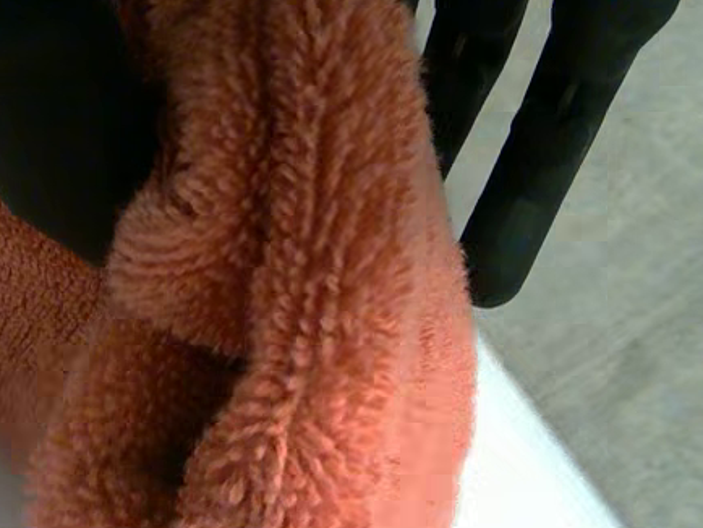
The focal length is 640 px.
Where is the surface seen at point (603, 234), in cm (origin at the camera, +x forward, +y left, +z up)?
(68.8, -25.9, 3.0)

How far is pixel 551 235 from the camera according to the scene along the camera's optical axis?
0.71 metres

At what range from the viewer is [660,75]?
0.70 m

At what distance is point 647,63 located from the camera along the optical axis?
2.314ft

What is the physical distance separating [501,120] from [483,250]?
66.8 cm

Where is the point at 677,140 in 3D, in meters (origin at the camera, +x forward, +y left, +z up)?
(0.675, -0.326, 0.124)

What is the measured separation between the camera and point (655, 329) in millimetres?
644

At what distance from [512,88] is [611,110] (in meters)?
0.11

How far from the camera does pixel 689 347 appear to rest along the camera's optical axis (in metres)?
0.63

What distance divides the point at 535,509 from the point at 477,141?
18.67 inches

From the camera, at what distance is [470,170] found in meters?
0.77

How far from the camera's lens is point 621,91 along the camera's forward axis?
713mm

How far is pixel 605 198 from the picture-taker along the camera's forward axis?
69.5cm

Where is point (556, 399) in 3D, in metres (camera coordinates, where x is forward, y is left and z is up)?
(0.671, -0.209, -0.139)

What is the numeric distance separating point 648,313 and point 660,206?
109 mm

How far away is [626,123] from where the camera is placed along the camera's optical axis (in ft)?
2.31

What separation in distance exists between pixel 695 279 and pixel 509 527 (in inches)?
15.58
